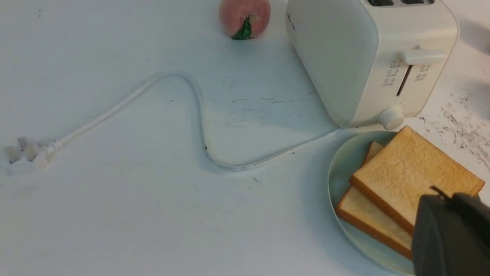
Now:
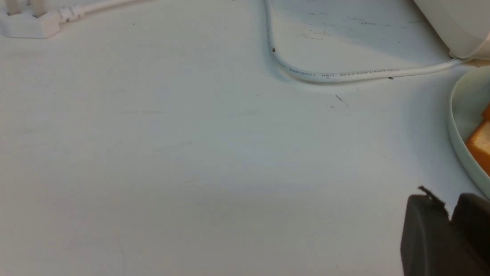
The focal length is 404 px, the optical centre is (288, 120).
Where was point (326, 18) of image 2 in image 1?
[245, 103]
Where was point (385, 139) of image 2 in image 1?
[285, 209]
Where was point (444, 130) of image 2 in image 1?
[327, 192]
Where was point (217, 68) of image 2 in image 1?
[166, 173]
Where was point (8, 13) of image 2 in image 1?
[10, 161]
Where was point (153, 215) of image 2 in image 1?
out of view
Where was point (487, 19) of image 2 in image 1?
[353, 105]
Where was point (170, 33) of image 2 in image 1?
[129, 147]
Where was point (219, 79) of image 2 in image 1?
[169, 183]
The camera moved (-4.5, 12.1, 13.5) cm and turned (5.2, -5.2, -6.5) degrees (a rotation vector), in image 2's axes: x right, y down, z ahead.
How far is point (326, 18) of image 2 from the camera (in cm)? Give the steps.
Match in image 1: (245, 103)
Lens distortion: small
Corrected for the turn = (245, 103) rotated by (-5.2, 5.2, 6.5) degrees = (282, 137)
Disparity in y = 137 − 18 = 119 px
Pixels from centre = 137 − 120 = 17 px
Depth = (focal length × move down − pixels from centre × move ahead) ÷ disparity = (404 × 12.1 − 17 × 13.5) ÷ 119 = (4888.4 − 229.5) ÷ 119 = 4658.9 ÷ 119 = 39.2 cm
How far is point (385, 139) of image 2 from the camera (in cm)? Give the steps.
Match in image 1: (285, 209)
Lens distortion: small
Corrected for the turn = (285, 209) rotated by (-5.2, 5.2, 6.5) degrees = (310, 250)
Disparity in y = 250 − 139 = 111 px
Pixels from centre = 250 − 120 = 130 px
Depth = (focal length × move down − pixels from centre × move ahead) ÷ disparity = (404 × 12.1 − 130 × 13.5) ÷ 111 = (4888.4 − 1755) ÷ 111 = 3133.4 ÷ 111 = 28.2 cm
